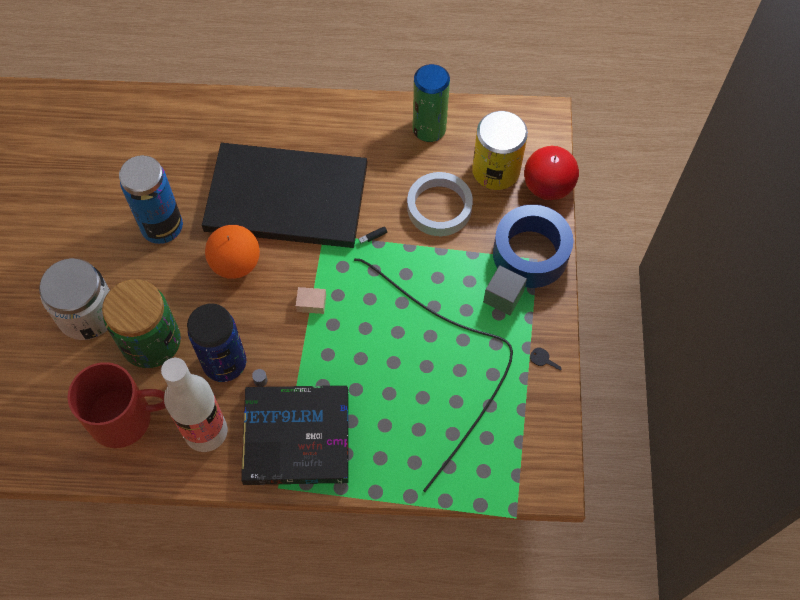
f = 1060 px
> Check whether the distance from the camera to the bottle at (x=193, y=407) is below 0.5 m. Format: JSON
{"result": false}
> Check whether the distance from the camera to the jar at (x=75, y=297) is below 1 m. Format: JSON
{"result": false}
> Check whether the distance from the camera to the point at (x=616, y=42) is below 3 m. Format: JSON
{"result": true}
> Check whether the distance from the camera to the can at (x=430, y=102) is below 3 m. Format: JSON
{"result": true}
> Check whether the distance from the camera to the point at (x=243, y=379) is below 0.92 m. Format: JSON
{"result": false}
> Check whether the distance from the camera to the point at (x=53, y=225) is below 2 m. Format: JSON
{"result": true}
